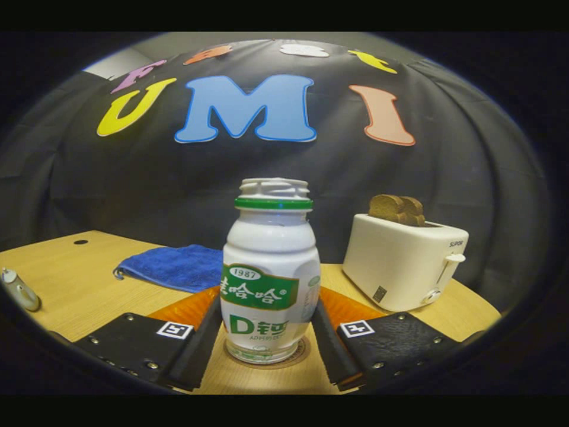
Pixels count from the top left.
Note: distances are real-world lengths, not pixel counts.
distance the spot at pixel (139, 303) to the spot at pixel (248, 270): 22.6 cm
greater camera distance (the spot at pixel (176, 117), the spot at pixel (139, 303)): the spot at pixel (176, 117)
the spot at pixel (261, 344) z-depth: 8.8 cm
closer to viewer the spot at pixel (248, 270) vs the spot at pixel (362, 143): the spot at pixel (248, 270)
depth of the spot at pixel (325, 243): 42.5 cm
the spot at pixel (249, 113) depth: 35.9 cm
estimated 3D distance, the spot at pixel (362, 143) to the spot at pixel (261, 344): 46.8 cm
